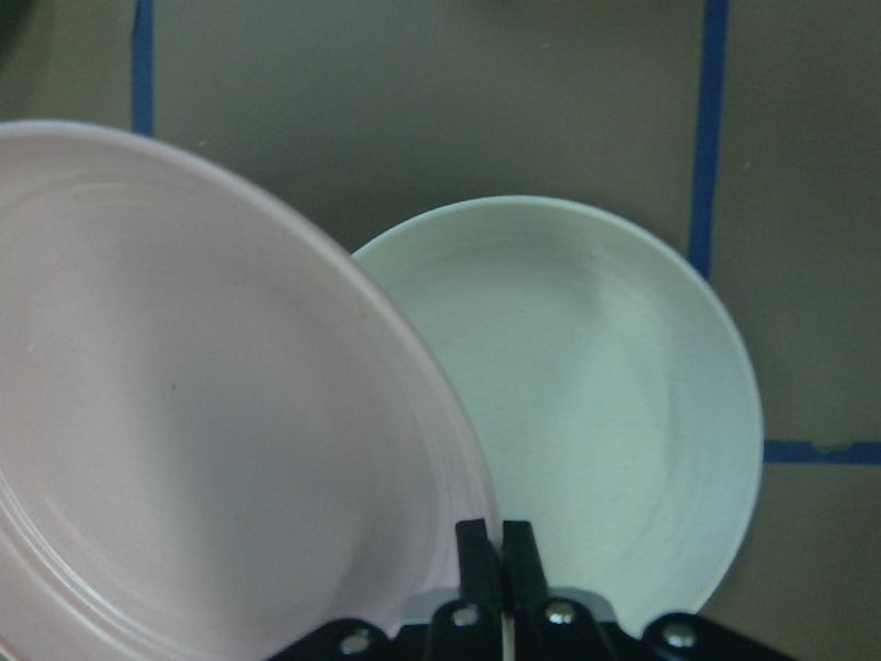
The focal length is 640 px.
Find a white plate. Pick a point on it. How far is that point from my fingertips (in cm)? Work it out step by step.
Where the fingertips would meet: at (493, 562), depth ≈ 16.0 cm
White plate: at (595, 361), depth ≈ 27.1 cm
Ahead = object depth − fingertip depth = 27.1 − 16.0 = 11.1 cm
Right of the fingertips ≈ 5.2 cm
Down from the fingertips ≈ -4.5 cm
Distance = √(ahead² + right² + down²) = √(11.1² + 5.2² + (-4.5)²) = 13.1 cm
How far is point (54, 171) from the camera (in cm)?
14.7
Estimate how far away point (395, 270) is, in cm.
26.1
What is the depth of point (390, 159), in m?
0.28
